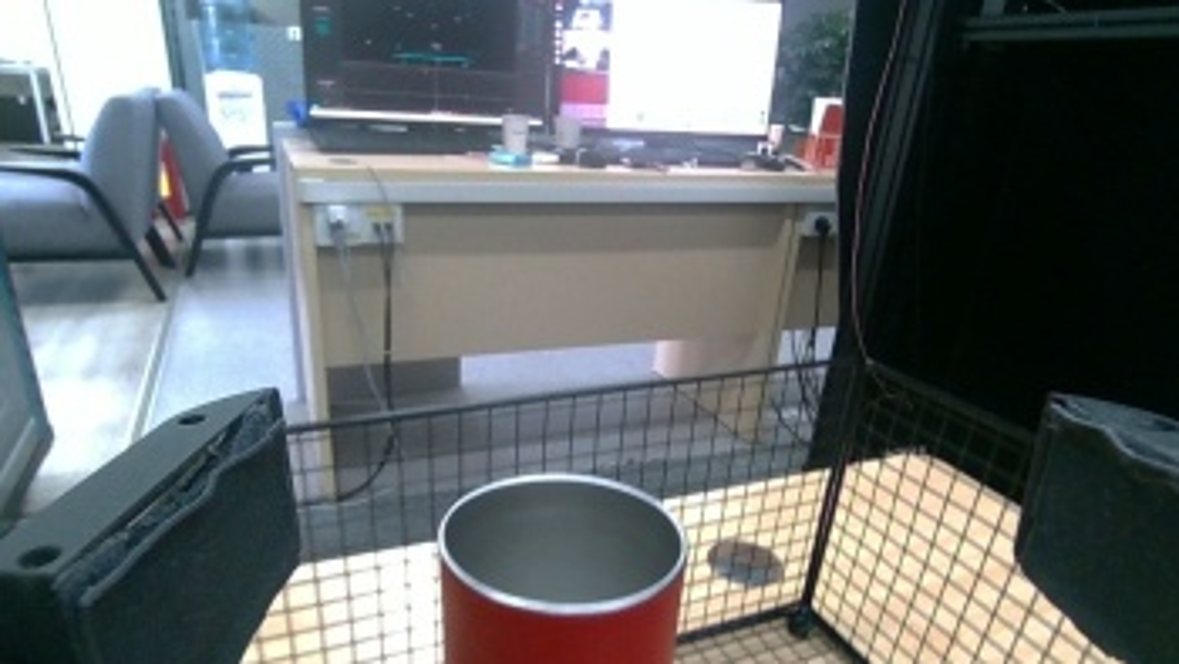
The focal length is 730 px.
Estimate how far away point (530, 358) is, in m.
2.45
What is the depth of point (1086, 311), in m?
1.22
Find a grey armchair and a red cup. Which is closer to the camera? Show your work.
Grey armchair: pixel (230, 176), depth ≈ 307.8 cm
Red cup: pixel (560, 544), depth ≈ 28.8 cm
Compare the depths: 28.8 < 307.8
Closer to the camera: red cup
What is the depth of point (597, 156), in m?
1.76
